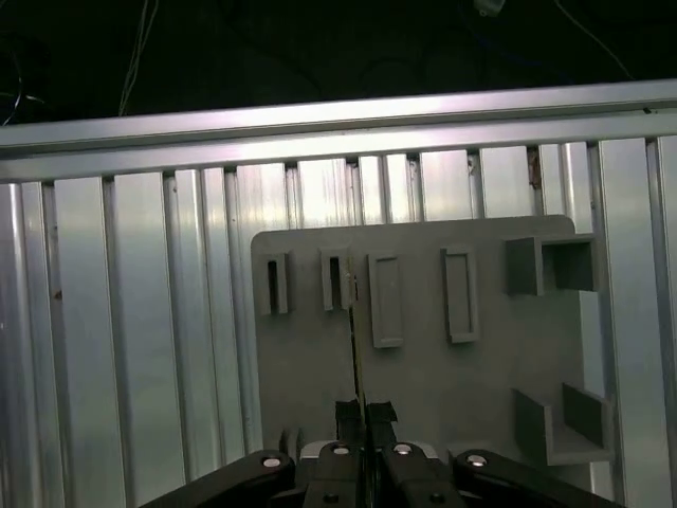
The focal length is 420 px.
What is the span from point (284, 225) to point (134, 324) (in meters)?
0.116

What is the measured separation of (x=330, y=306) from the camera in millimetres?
241

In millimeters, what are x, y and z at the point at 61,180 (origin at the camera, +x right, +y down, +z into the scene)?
(-180, -51, 270)

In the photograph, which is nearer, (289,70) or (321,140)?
(321,140)

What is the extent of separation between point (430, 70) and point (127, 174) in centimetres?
101.1

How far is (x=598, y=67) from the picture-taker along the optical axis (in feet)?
3.631

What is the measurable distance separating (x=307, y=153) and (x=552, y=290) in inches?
7.10

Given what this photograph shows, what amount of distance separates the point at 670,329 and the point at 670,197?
0.286 ft

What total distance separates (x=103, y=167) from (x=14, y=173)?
5.8 centimetres

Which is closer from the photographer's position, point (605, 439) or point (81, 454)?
point (605, 439)

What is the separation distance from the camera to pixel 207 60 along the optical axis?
1100mm

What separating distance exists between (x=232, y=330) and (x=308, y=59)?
100.5 cm

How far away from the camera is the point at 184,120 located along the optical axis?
26.9 centimetres

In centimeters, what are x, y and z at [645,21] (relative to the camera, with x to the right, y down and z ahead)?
(82.6, -63.8, 111.3)

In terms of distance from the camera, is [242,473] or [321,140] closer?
[242,473]

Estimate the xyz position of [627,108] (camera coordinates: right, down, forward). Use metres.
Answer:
(0.194, -0.101, 0.278)

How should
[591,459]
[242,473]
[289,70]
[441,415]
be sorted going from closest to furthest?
[242,473] < [591,459] < [441,415] < [289,70]

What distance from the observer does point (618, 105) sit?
10.74 inches

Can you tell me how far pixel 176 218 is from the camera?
10.77 inches

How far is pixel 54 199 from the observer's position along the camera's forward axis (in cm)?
27.4

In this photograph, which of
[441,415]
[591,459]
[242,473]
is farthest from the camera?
[441,415]

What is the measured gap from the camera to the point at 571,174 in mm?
272

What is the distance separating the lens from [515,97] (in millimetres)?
271
